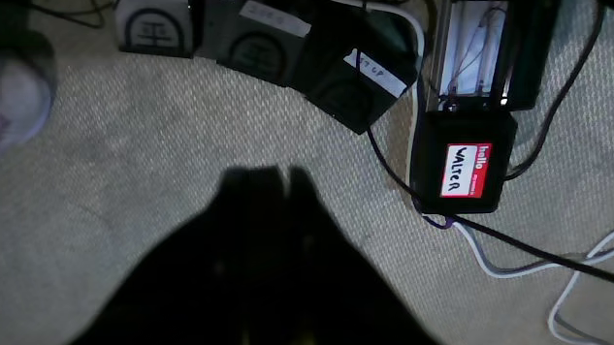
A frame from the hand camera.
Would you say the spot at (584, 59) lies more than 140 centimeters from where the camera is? No.
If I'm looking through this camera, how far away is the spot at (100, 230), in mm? 717 millimeters.
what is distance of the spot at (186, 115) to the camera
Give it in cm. 64.5 centimeters.
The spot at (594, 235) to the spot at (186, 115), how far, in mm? 600 millimeters.
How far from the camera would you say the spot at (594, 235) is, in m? 0.791 meters.
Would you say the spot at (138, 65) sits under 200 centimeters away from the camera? Yes.
